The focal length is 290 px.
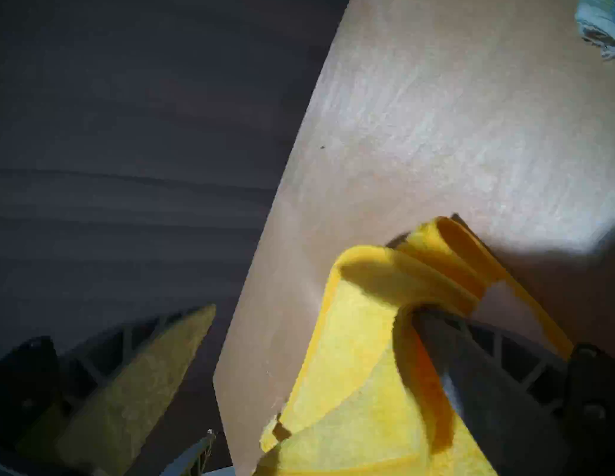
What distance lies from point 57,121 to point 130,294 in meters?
0.697

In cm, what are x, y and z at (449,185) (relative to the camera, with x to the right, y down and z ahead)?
(7.0, -2.6, 13.7)

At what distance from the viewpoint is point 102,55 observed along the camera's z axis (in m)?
0.543

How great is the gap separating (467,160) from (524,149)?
2.7 cm

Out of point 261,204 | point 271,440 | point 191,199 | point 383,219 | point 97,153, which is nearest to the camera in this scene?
point 383,219

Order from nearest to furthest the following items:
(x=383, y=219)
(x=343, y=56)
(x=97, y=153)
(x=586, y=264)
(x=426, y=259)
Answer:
(x=586, y=264) → (x=426, y=259) → (x=383, y=219) → (x=343, y=56) → (x=97, y=153)

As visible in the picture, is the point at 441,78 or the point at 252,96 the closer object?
the point at 441,78

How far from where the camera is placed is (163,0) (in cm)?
51.1

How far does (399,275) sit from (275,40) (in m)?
0.746

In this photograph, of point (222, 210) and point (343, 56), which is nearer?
point (343, 56)

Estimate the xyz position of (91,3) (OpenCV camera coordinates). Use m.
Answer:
(-0.449, -0.480, 0.454)

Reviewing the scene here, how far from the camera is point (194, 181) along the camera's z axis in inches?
33.72

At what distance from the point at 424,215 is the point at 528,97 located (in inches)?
2.85

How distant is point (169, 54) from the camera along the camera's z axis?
1.970 ft

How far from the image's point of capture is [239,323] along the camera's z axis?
43.5 centimetres

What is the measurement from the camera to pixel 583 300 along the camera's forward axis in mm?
88

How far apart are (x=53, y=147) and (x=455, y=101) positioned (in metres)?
0.894

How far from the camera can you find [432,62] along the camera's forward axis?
14.2cm

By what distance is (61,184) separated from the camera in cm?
70.3

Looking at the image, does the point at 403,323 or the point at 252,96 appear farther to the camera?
the point at 252,96

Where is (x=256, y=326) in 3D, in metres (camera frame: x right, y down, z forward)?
(-0.065, 0.113, 0.367)

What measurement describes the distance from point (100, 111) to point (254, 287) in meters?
0.625

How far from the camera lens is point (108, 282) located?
997mm
